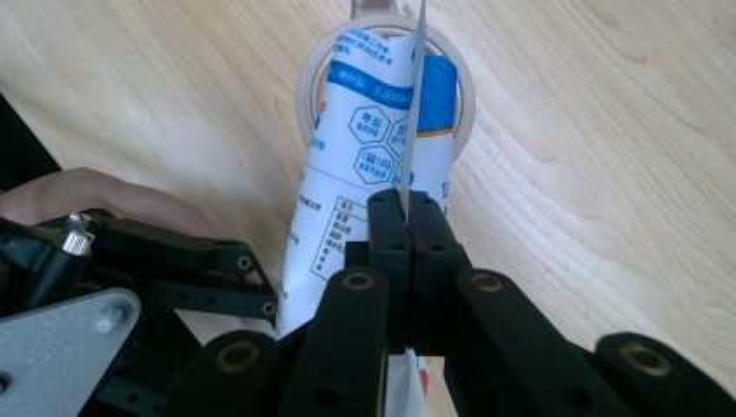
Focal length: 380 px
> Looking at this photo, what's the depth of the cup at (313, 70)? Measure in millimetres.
165 mm
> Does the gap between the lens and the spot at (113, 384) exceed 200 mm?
no
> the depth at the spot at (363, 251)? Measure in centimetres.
9.4 cm
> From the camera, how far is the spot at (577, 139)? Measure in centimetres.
26.4 cm
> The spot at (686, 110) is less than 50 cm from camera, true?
yes
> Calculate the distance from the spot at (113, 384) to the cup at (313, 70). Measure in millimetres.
139 mm
